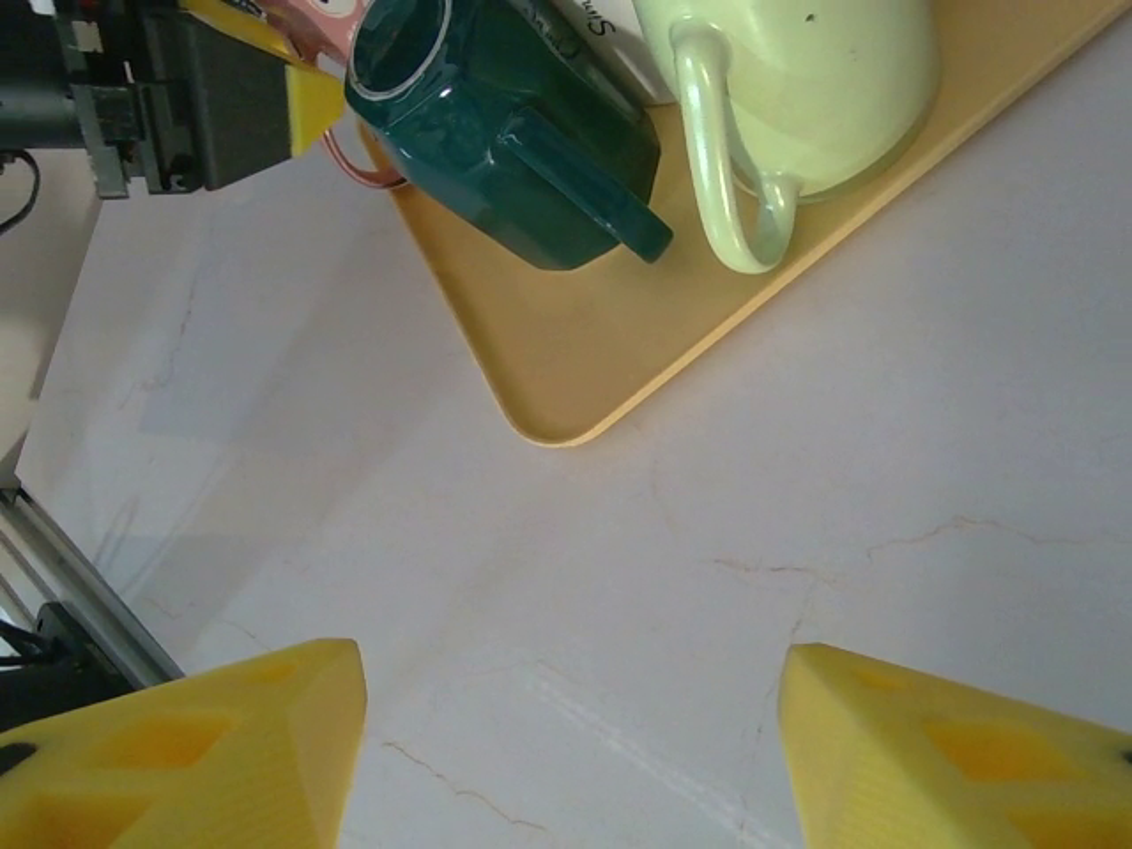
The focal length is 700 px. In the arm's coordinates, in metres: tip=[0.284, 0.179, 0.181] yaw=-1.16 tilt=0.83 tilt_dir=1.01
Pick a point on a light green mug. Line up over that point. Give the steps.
Light green mug: at (803, 96)
Where the gripper would land: (833, 606)
Error right in the picture ~ 0.015 m (as if seen from straight overhead; perspective puts the point's pixel left of the landing spot)
Error up in the picture ~ 0.147 m
Picture right, in the arm's axes = (cos(yaw), sin(yaw)) = (cos(-1.16), sin(-1.16)) = (0.399, -0.917)
Picture up, in the arm's axes = (-sin(yaw), cos(yaw)) = (0.917, 0.399)
Move = error right * picture right + error up * picture up = 0.015 * (0.399, -0.917) + 0.147 * (0.917, 0.399) = (0.141, 0.045) m
Target = tip + move = (0.284, 0.179) + (0.141, 0.045) = (0.425, 0.224) m
Distance to move = sqrt(0.141**2 + 0.045**2) = 0.148 m
Lined up already (within 0.02 m)? 0.148 >= 0.02, so no
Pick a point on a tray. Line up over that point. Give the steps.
Tray: at (575, 345)
Where the gripper would land: (833, 606)
Error right in the picture ~ -0.100 m
Error up in the picture ~ 0.107 m
Picture right, in the arm's axes = (cos(yaw), sin(yaw)) = (cos(-1.16), sin(-1.16)) = (0.399, -0.917)
Picture up, in the arm's axes = (-sin(yaw), cos(yaw)) = (0.917, 0.399)
Move = error right * picture right + error up * picture up = -0.100 * (0.399, -0.917) + 0.107 * (0.917, 0.399) = (0.058, 0.134) m
Target = tip + move = (0.284, 0.179) + (0.058, 0.134) = (0.342, 0.313) m
Distance to move = sqrt(0.058**2 + 0.134**2) = 0.146 m
Lined up already (within 0.02 m)? 0.146 >= 0.02, so no
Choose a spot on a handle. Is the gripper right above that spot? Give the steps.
Handle: at (540, 145)
Where the gripper would land: (833, 606)
Error right in the picture ~ -0.068 m
Error up in the picture ~ 0.150 m
Picture right, in the arm's axes = (cos(yaw), sin(yaw)) = (cos(-1.16), sin(-1.16)) = (0.399, -0.917)
Picture up, in the arm's axes = (-sin(yaw), cos(yaw)) = (0.917, 0.399)
Move = error right * picture right + error up * picture up = -0.068 * (0.399, -0.917) + 0.150 * (0.917, 0.399) = (0.110, 0.122) m
Target = tip + move = (0.284, 0.179) + (0.110, 0.122) = (0.394, 0.301) m
Distance to move = sqrt(0.110**2 + 0.122**2) = 0.164 m
Lined up (within 0.02 m)? 0.164 >= 0.02, so no
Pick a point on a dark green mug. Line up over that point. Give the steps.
Dark green mug: at (492, 107)
Where the gripper would land: (833, 606)
Error right in the picture ~ -0.075 m
Error up in the picture ~ 0.158 m
Picture right, in the arm's axes = (cos(yaw), sin(yaw)) = (cos(-1.16), sin(-1.16)) = (0.399, -0.917)
Picture up, in the arm's axes = (-sin(yaw), cos(yaw)) = (0.917, 0.399)
Move = error right * picture right + error up * picture up = -0.075 * (0.399, -0.917) + 0.158 * (0.917, 0.399) = (0.115, 0.132) m
Target = tip + move = (0.284, 0.179) + (0.115, 0.132) = (0.399, 0.311) m
Distance to move = sqrt(0.115**2 + 0.132**2) = 0.175 m
Lined up already (within 0.02 m)? 0.175 >= 0.02, so no
